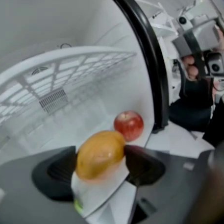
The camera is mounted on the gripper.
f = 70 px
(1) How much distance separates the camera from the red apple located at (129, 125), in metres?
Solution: approx. 0.168 m
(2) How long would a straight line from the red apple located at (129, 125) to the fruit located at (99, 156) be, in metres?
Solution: approx. 0.109 m
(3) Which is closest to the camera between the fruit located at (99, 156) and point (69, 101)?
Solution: the fruit located at (99, 156)
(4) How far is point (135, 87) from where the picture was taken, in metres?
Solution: approx. 0.201 m
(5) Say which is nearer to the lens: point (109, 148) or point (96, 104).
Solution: point (109, 148)
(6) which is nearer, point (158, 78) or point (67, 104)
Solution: point (158, 78)
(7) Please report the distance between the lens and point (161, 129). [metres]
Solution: approx. 0.245 m
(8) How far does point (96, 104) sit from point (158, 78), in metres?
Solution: approx. 0.234 m
